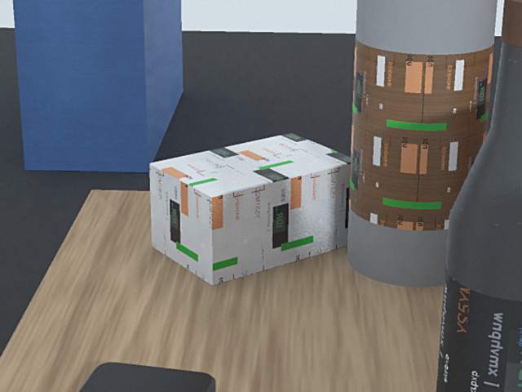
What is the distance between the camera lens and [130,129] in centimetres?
311.3

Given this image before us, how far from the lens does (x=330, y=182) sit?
749mm

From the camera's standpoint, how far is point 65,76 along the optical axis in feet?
10.060

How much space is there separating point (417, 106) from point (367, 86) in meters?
0.036

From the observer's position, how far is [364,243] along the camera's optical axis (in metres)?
0.725

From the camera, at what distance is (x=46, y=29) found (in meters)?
3.022

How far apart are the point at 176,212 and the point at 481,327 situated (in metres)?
0.324

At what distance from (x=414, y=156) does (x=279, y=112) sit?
3080mm

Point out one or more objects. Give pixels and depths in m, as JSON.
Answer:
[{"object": "box", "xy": [249, 206], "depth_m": 0.713}]

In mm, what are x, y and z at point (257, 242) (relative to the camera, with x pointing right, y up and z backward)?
(-2, -31, -726)

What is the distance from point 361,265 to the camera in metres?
0.732

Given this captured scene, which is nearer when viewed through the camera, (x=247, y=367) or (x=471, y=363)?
(x=471, y=363)

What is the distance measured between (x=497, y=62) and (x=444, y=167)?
12.744ft

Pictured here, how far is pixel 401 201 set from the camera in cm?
69.7

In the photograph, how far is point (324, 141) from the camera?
3450 millimetres

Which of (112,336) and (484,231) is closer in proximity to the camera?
(484,231)

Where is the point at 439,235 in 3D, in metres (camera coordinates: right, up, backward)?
(0.115, -0.025, -0.704)

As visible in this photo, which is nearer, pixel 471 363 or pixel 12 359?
pixel 471 363
